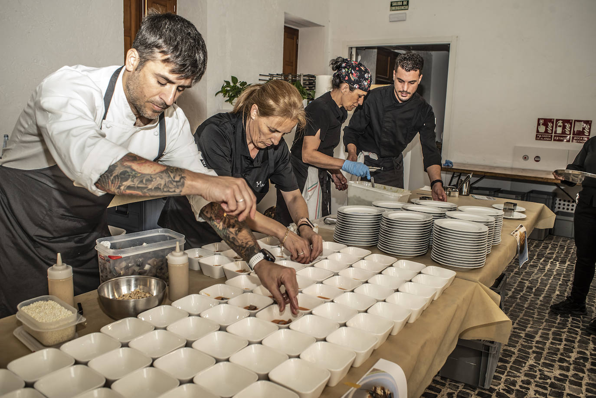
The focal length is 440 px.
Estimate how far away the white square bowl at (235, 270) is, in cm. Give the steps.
Endpoints: (224, 271), (248, 266)
True size: about 9.2 cm
Size in pixels = sqrt((248 - 224)^2 + (271 - 266)^2) = 25 px
Distance = focal length * true size / size in pixels = 440 * 9.2 / 25 = 161.9 cm
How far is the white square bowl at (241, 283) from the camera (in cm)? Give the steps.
Endpoints: (225, 283), (261, 283)
True size: about 12.3 cm
Size in pixels = 261 - 225 = 36 px
Distance = focal length * true size / size in pixels = 440 * 12.3 / 36 = 150.3 cm
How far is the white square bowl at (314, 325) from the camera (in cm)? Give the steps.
Endpoints: (289, 327), (339, 325)
True size: about 14.0 cm
Size in pixels = sqrt((339 - 289)^2 + (327 - 325)^2) = 50 px
Distance = focal length * true size / size in pixels = 440 * 14.0 / 50 = 123.2 cm
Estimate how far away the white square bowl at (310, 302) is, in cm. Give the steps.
Endpoints: (298, 302), (324, 302)
True size: about 8.2 cm
Size in pixels = 324 - 298 = 26 px
Distance = focal length * true size / size in pixels = 440 * 8.2 / 26 = 138.8 cm
